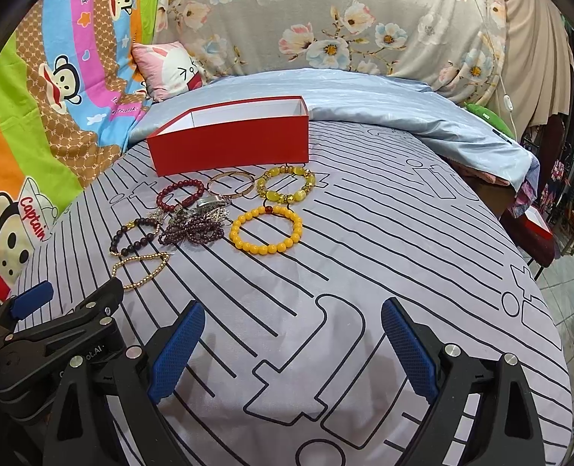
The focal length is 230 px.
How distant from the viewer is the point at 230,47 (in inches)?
35.91

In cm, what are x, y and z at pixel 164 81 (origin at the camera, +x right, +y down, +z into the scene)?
(-54.3, -67.1, 77.3)

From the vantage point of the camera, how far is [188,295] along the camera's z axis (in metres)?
0.162

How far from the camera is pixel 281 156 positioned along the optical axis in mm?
300

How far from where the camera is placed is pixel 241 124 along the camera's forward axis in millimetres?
268

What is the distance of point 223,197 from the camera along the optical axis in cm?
24.8

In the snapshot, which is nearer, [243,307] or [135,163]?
[243,307]

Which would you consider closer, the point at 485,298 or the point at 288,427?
the point at 288,427

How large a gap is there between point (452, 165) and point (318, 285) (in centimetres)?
52.6

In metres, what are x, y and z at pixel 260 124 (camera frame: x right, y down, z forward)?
(-0.033, -0.134, 0.268)

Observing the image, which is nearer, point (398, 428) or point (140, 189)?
point (398, 428)

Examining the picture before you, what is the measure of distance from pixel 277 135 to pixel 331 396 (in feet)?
0.910

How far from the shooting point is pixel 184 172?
31.2cm

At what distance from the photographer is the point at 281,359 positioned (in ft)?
0.408

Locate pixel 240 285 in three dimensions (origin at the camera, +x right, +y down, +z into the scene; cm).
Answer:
(-3.4, 3.9, 16.8)

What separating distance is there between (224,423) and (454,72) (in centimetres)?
144.4

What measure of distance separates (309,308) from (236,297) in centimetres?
5.2

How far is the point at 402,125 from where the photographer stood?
0.439m

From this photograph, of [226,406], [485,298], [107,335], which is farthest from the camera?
[485,298]

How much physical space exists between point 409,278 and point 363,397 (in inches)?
3.80

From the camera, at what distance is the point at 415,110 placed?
1.626 feet

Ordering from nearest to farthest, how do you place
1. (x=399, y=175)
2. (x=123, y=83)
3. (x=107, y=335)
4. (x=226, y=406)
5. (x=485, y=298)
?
(x=107, y=335) → (x=226, y=406) → (x=485, y=298) → (x=399, y=175) → (x=123, y=83)

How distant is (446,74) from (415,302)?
1.312 m
